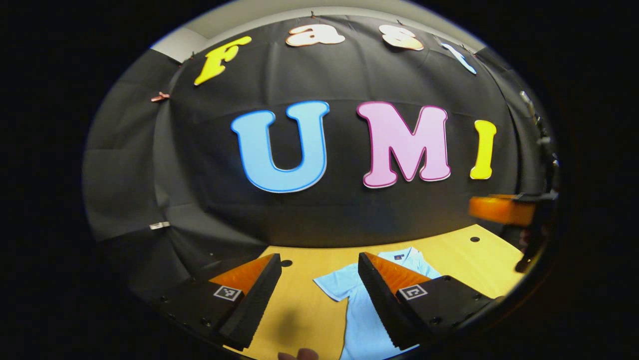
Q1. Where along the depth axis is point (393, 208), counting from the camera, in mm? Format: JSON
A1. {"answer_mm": 538}

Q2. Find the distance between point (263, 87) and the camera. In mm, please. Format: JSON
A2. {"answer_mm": 445}

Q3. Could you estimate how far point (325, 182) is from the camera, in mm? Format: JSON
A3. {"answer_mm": 531}

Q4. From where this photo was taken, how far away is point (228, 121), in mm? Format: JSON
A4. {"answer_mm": 487}

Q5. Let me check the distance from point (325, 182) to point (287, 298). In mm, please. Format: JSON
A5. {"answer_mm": 439}

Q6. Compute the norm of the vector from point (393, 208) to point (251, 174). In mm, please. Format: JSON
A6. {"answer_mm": 536}

